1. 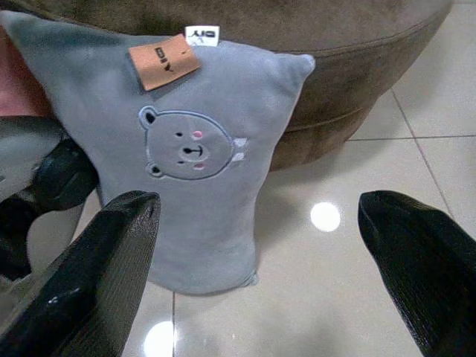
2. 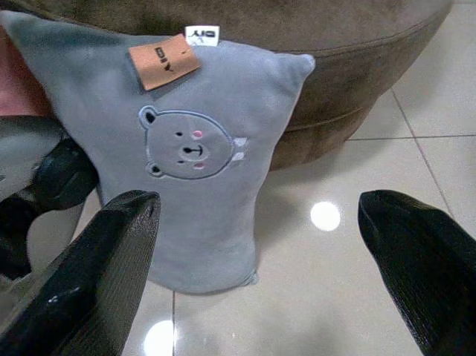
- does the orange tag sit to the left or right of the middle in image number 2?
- Left
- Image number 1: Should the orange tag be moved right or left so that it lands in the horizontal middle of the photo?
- Right
